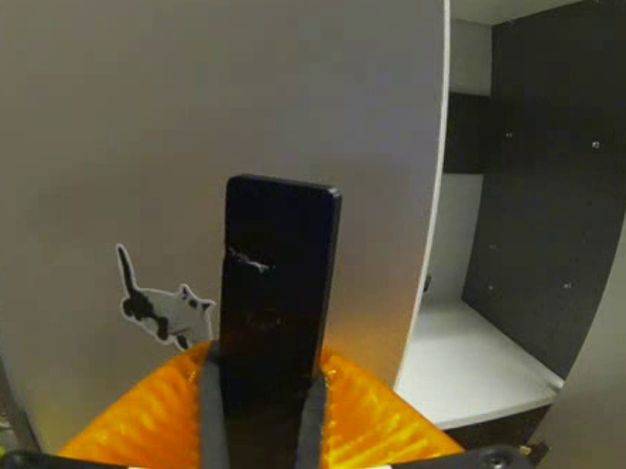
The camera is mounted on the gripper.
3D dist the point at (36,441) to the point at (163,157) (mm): 331
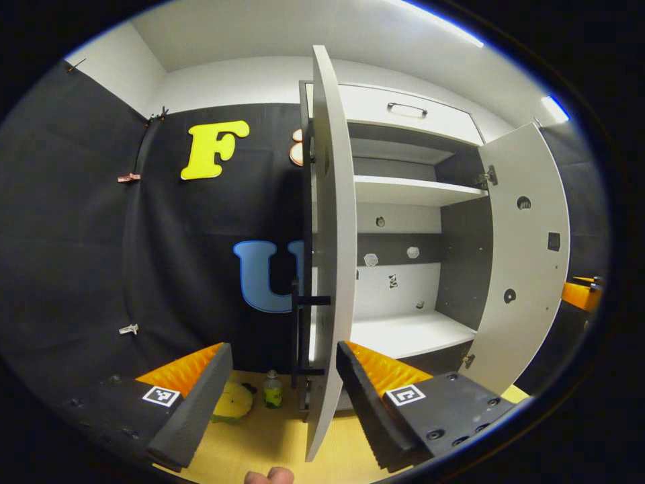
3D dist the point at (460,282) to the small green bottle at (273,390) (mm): 722
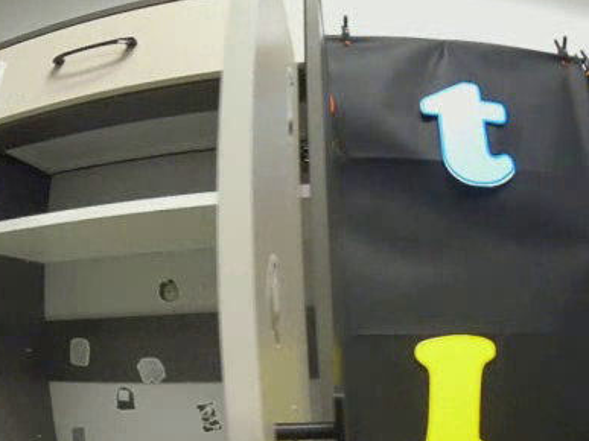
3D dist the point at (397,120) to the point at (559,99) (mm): 431
